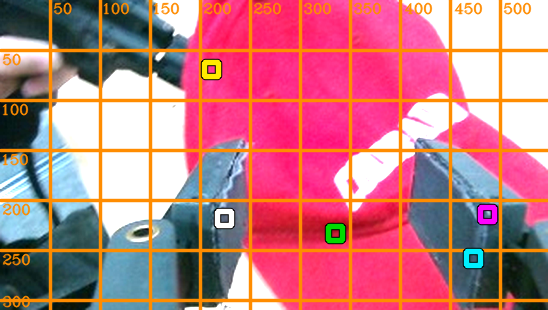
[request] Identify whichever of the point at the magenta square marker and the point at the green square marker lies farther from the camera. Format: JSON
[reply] {"estimate": "point at the green square marker"}
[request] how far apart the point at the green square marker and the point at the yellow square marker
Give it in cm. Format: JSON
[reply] {"estimate_cm": 11.5}
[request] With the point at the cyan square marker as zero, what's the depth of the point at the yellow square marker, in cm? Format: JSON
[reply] {"estimate_cm": 14.4}
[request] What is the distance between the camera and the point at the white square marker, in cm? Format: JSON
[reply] {"estimate_cm": 7.8}
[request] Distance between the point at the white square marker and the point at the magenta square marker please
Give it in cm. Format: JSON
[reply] {"estimate_cm": 5.1}
